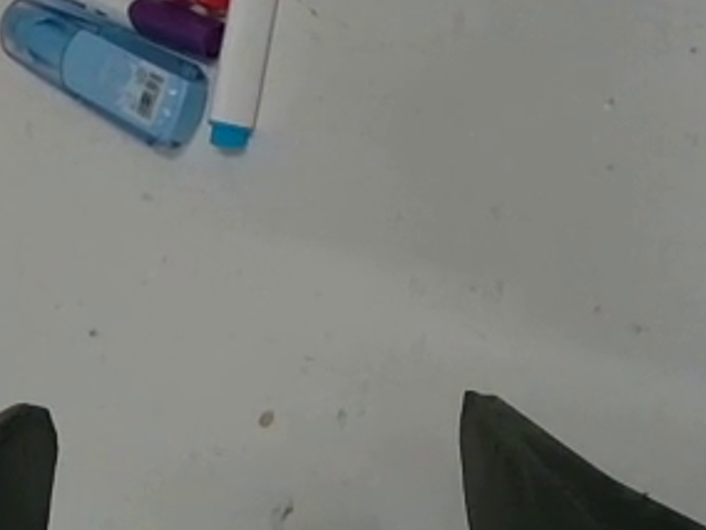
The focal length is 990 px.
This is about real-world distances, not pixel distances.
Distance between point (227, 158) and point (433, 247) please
Roughly 2.8 inches
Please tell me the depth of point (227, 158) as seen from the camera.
Roughly 11.3 inches
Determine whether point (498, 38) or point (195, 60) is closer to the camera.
Point (498, 38)
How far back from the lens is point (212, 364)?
Roughly 11.4 inches
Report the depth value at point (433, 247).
Roughly 10.1 inches
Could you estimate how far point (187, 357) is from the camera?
Roughly 11.6 inches
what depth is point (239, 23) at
Roughly 10.8 inches
